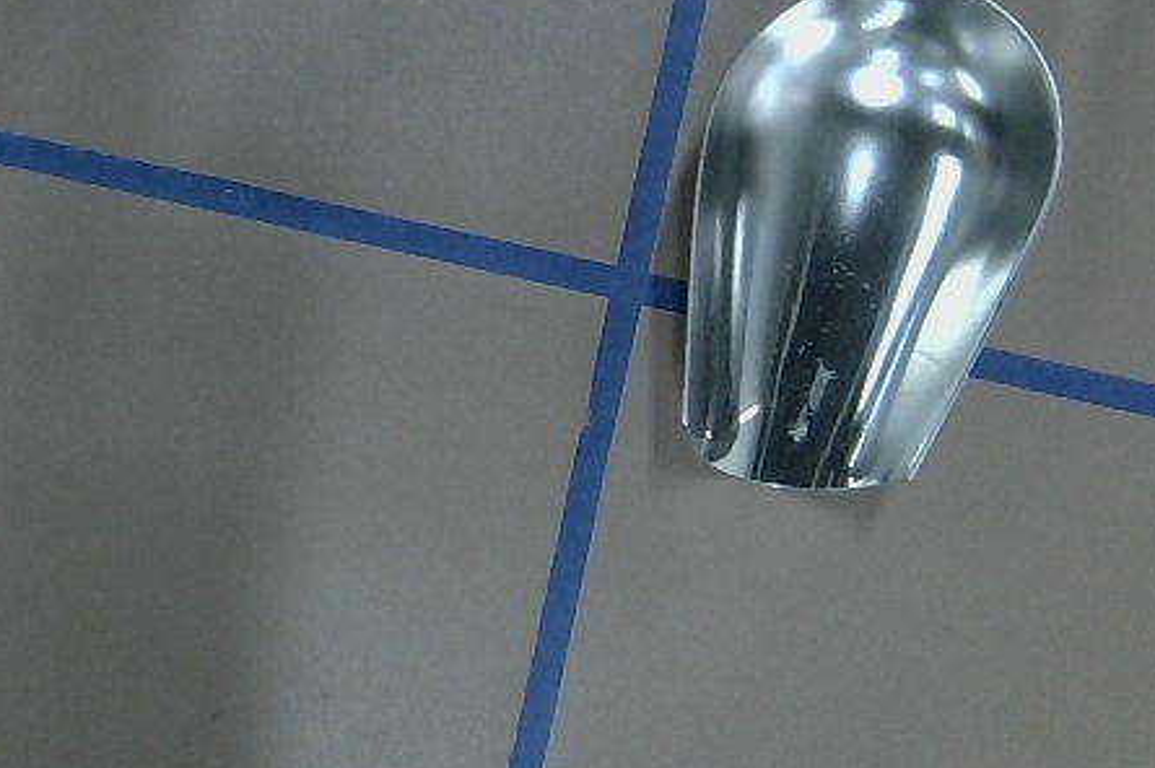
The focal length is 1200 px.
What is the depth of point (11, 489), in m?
0.352
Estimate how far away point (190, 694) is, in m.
0.352
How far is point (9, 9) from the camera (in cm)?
35.7
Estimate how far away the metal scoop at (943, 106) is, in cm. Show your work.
True size ≈ 8.4 cm
Edge pixels: (772, 25), (1058, 161)
Size in the image = sqrt((1058 - 772)^2 + (161 - 25)^2) = 317 px
Depth = focal length * true size / size in the image = 1200 * 8.4 / 317 = 31.8 cm
